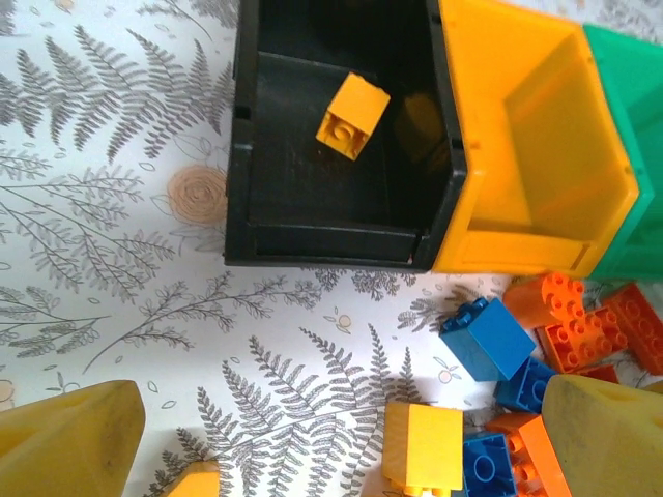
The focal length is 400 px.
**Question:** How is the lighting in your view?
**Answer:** Bright, a bit washed out at the top right

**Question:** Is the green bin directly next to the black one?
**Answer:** No, the yellow-orange bin sits between them.

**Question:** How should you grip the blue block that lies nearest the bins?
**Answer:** Gently by two opposite flat sides

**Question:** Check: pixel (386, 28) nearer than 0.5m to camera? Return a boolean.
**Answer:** True

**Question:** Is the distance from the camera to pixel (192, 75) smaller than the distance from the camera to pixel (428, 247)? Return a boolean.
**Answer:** False

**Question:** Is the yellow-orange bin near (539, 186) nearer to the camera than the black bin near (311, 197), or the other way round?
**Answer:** The black bin

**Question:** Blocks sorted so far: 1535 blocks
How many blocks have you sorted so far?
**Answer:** I have sorted 1535 blocks so far.

